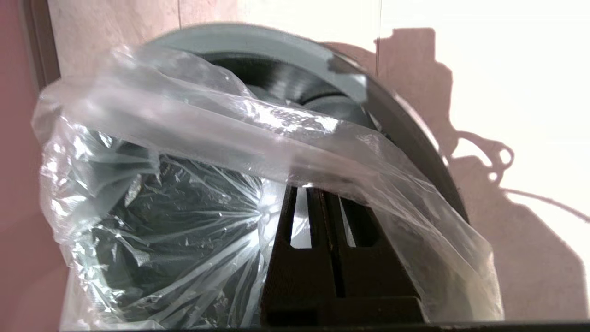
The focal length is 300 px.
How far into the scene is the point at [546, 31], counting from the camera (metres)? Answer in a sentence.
The point at [546, 31] has a depth from the camera of 0.315 metres.
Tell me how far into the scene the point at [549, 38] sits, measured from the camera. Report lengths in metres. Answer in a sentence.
Measured from the camera, the point at [549, 38] is 0.315 metres away.
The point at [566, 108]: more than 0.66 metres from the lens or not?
No
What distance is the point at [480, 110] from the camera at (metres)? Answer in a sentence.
In this image, the depth of the point at [480, 110] is roughly 0.351 metres.
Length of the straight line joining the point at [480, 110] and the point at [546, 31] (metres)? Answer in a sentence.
In the real scene, the point at [480, 110] and the point at [546, 31] are separated by 0.099 metres, point to point.
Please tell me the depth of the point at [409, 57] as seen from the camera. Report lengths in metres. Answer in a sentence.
The distance from the camera to the point at [409, 57] is 0.363 metres.
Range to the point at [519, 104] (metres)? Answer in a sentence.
The z-distance from the camera to the point at [519, 104] is 0.335 metres.
